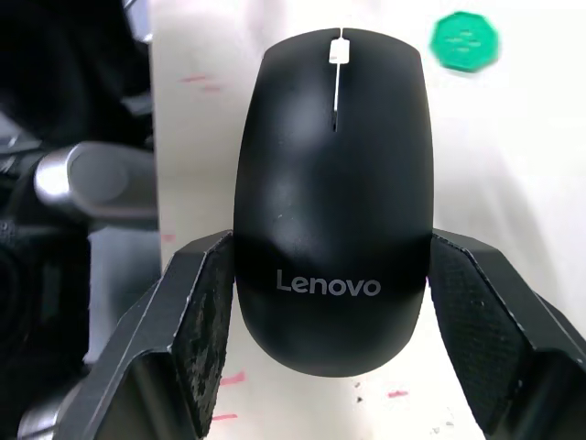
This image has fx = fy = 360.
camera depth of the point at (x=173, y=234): 0.24 m.
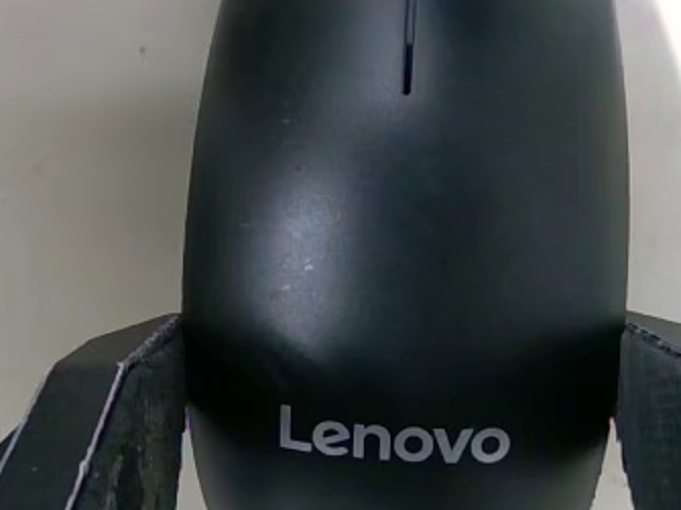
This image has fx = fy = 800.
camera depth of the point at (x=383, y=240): 0.09 m.
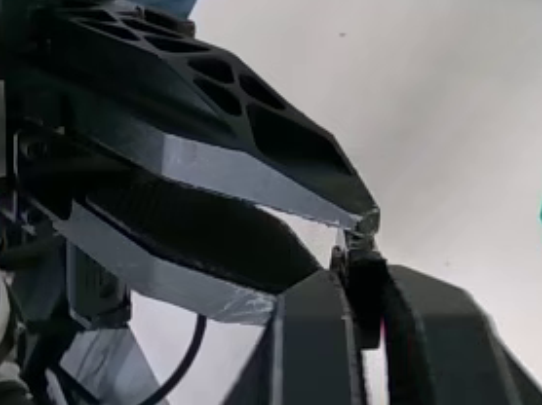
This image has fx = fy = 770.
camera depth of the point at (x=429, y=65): 0.37 m.
